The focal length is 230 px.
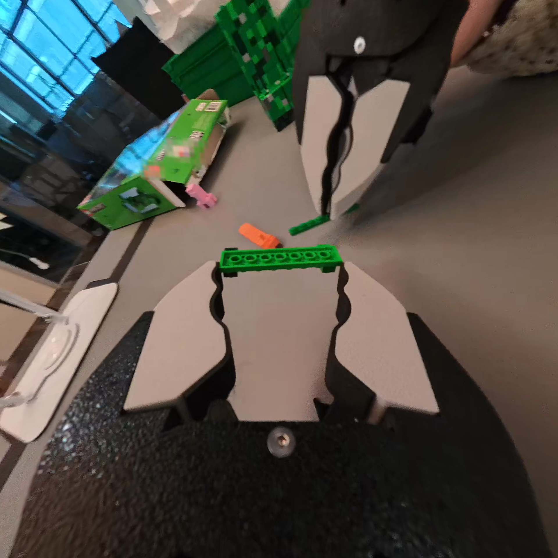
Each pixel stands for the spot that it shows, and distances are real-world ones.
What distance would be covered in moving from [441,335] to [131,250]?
491mm

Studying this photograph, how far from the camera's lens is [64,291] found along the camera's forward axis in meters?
2.814

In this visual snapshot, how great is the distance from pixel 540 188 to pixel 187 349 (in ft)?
0.736

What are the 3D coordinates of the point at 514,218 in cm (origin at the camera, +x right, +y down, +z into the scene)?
(15.0, -3.9, 14.8)

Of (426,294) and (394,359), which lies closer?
(394,359)

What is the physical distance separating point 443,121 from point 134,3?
4609 millimetres

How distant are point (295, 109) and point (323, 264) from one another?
12.5cm

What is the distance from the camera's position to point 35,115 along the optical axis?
3567mm

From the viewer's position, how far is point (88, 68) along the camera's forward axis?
3585mm

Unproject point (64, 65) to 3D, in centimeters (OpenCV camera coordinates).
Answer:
(-325.2, -324.4, 355.3)

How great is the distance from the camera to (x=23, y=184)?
2.963m

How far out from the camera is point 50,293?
291.3 centimetres

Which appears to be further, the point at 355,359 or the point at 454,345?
the point at 454,345

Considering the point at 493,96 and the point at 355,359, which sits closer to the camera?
the point at 355,359

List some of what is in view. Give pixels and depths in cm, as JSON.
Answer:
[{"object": "long green brick", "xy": [280, 259], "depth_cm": 12.4}, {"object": "grey table", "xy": [452, 271], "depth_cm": 15.1}]

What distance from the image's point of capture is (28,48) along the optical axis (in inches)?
133.28

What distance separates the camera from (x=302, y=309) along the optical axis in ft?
0.633

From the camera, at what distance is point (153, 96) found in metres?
1.120
